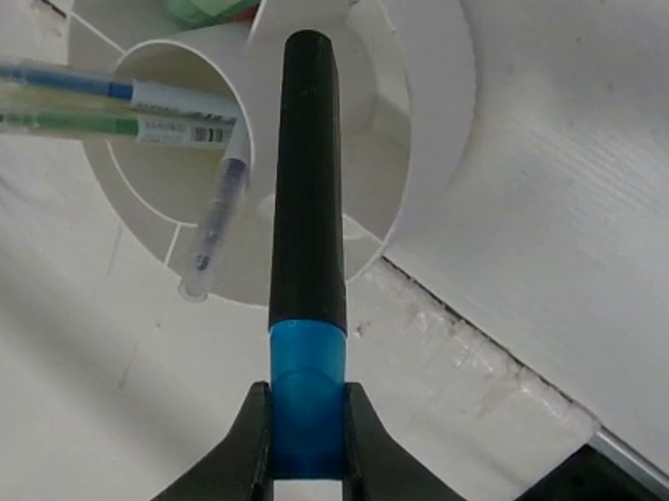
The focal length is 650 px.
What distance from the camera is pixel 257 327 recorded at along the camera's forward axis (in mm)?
387

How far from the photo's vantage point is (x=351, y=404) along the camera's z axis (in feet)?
0.396

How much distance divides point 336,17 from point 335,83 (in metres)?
0.104

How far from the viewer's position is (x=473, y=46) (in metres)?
0.276

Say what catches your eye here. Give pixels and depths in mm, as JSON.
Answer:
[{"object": "round white dish", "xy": [439, 38], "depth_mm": 224}, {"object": "black-bodied highlighter", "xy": [308, 172], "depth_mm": 146}]

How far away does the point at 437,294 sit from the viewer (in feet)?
1.079

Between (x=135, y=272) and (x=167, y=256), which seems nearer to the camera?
(x=167, y=256)

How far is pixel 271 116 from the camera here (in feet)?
0.679

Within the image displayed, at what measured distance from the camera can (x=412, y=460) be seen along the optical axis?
94 mm

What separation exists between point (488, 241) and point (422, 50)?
0.398 feet

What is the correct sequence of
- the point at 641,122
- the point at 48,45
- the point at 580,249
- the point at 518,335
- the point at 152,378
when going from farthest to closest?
the point at 152,378, the point at 48,45, the point at 518,335, the point at 580,249, the point at 641,122

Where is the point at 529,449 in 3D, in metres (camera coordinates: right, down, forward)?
(0.101, 0.103, 0.332)

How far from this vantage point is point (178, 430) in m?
0.468

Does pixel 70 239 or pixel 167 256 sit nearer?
pixel 167 256

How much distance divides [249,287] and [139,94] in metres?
0.092

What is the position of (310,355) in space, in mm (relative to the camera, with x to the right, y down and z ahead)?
(-5, 21, 127)

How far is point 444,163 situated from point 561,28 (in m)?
0.072

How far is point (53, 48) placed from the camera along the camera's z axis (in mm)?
377
